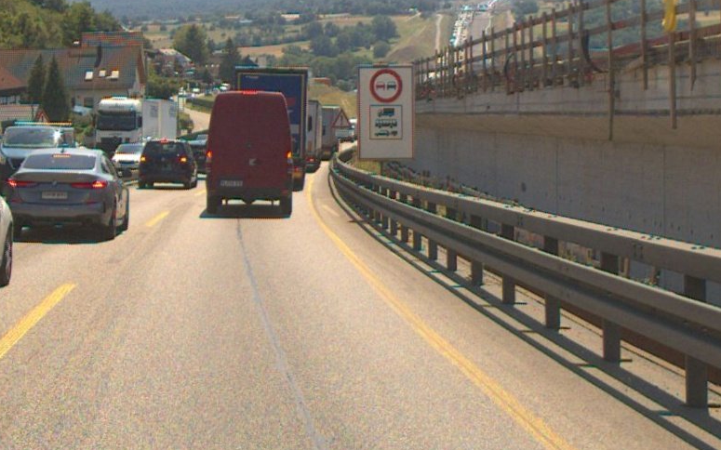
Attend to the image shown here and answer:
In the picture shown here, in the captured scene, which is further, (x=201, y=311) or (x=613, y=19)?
(x=613, y=19)

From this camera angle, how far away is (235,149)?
32625mm

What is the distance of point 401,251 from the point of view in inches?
888

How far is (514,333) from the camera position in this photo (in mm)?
12926

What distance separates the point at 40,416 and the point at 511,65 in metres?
32.2

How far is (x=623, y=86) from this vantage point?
28830mm

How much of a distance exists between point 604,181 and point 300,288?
1962 cm

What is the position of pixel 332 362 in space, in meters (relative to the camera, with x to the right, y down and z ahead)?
(-0.21, 0.94, 10.93)

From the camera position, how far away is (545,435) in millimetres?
8338

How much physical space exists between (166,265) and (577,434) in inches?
437

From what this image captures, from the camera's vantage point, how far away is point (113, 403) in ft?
29.5

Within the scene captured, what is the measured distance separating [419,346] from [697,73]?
13631 mm

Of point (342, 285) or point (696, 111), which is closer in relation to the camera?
point (342, 285)

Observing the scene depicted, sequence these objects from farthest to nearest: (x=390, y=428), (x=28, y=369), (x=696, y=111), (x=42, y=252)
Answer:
(x=696, y=111) > (x=42, y=252) > (x=28, y=369) > (x=390, y=428)

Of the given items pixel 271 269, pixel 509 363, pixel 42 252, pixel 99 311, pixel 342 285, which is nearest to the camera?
pixel 509 363

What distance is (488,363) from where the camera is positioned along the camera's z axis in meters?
11.0

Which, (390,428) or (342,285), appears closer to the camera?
(390,428)

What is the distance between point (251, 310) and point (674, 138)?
16316mm

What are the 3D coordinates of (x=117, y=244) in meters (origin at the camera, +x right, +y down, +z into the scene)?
(-3.72, 0.28, 22.85)

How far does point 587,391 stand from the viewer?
993 centimetres

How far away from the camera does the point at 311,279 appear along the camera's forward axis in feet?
56.8

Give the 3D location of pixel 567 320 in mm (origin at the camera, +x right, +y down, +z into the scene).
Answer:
(2008, 885, 14957)

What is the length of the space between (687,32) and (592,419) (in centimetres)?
1671
